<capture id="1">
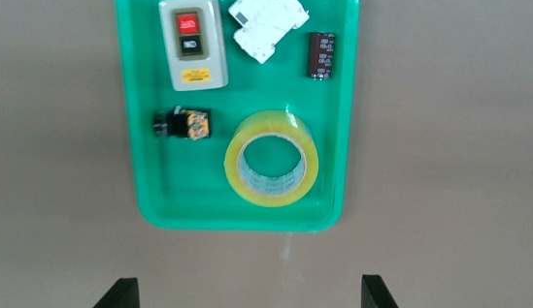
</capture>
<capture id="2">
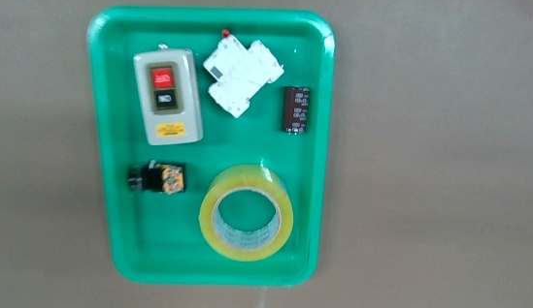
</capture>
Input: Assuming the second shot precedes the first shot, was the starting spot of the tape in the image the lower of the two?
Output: yes
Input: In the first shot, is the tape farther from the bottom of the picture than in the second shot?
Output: yes
